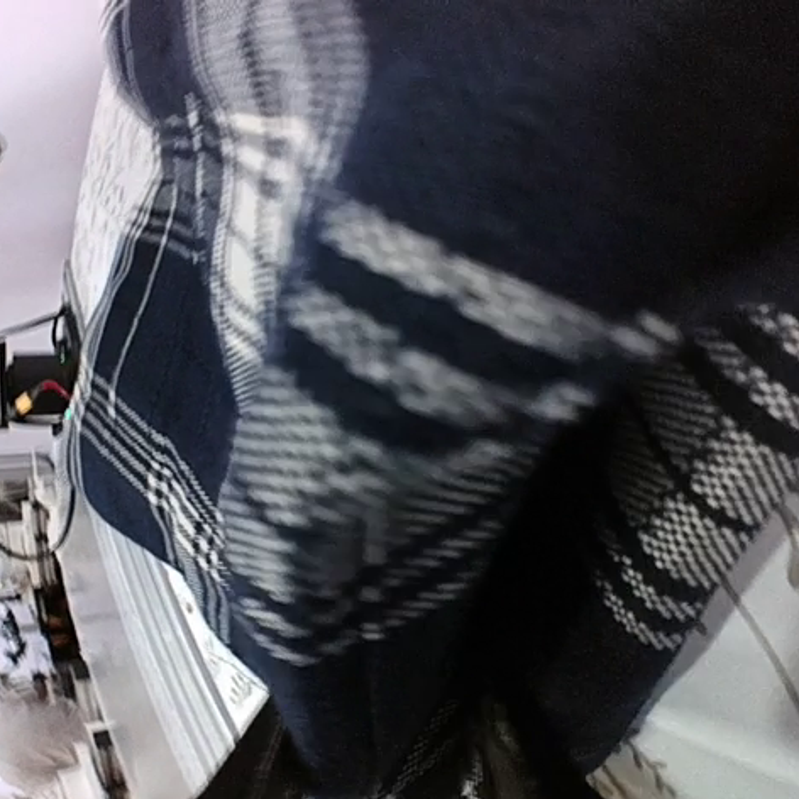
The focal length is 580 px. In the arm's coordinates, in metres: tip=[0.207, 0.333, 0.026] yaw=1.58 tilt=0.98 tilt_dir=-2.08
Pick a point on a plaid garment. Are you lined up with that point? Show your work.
Plaid garment: pixel (493, 300)
Where the gripper would land if lowered straight down: (479, 661)
Gap right in the image: about 0.041 m
Gap up in the image: about 0.062 m
Image right, in the arm's axes = (cos(yaw), sin(yaw)) = (cos(1.58), sin(1.58)) = (-0.009, 1.000)
Image up, in the arm's axes = (-sin(yaw), cos(yaw)) = (-1.000, -0.009)
Move = gap right * image right + gap up * image up = 0.041 * (-0.009, 1.000) + 0.062 * (-1.000, -0.009) = (-0.062, 0.040) m
Goal = tip + move = (0.207, 0.333) + (-0.062, 0.040) = (0.145, 0.373) m
Length of the move = sqrt((-0.062)^2 + 0.040^2) = 0.074 m
Lined up (within 0.02 m)? 0.074 >= 0.02, so no
